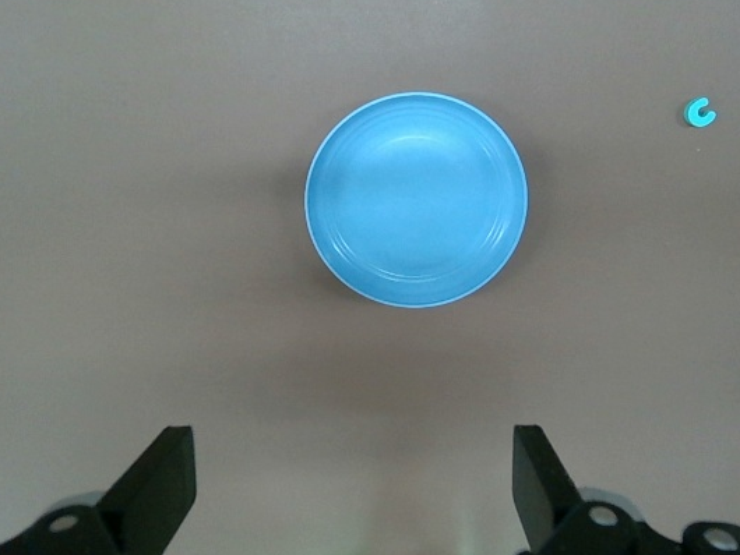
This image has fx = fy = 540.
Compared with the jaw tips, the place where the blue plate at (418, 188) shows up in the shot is higher.
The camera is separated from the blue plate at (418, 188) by 49.6 cm.
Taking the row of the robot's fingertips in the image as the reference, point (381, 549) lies below it.
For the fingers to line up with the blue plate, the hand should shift 3.6 cm to the right.
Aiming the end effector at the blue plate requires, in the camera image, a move up.
